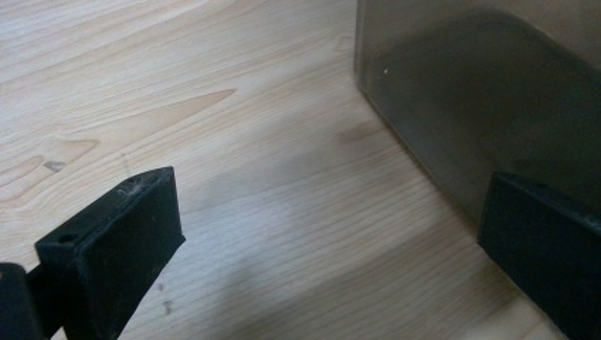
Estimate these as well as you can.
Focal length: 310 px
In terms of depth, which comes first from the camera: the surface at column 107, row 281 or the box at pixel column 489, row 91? surface at column 107, row 281
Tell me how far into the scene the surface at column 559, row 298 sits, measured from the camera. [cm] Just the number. 6.6
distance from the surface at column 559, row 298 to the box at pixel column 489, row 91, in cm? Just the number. 5.3
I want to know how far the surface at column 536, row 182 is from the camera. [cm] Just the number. 7.6
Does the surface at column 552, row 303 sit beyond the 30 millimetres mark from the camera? Yes
